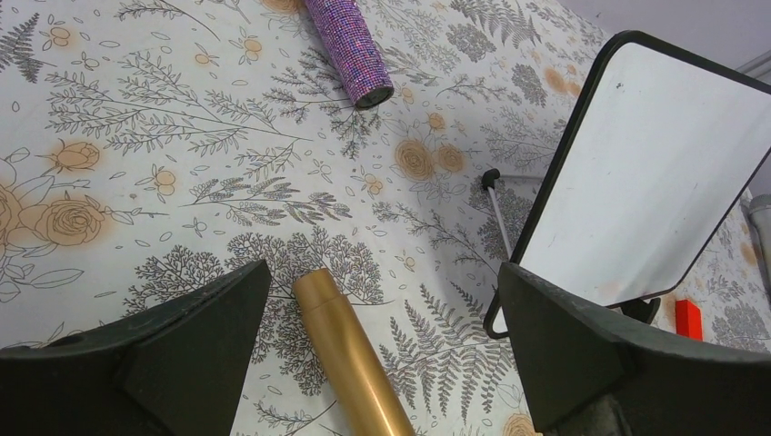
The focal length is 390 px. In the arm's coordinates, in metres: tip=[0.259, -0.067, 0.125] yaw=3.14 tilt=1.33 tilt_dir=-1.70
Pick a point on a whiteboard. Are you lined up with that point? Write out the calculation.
Whiteboard: at (670, 145)
Going straight down, the gripper lands at: (305, 315)
Gap right in the image ≈ 0.215 m
Gap up in the image ≈ 0.116 m
Image right, in the arm's axes = (cos(yaw), sin(yaw)) = (cos(3.14), sin(3.14)) = (-1.000, 0.002)
Image up, in the arm's axes = (-sin(yaw), cos(yaw)) = (-0.002, -1.000)
Move = gap right × image right + gap up × image up = 0.215 × (-1.000, 0.002) + 0.116 × (-0.002, -1.000) = (-0.215, -0.116) m
Target = tip + move = (0.259, -0.067) + (-0.215, -0.116) = (0.044, -0.183) m
Length of the move = √((-0.215)² + (-0.116)²) = 0.244 m
Lined up (within 0.02 m)? 0.244 ≥ 0.02, so no
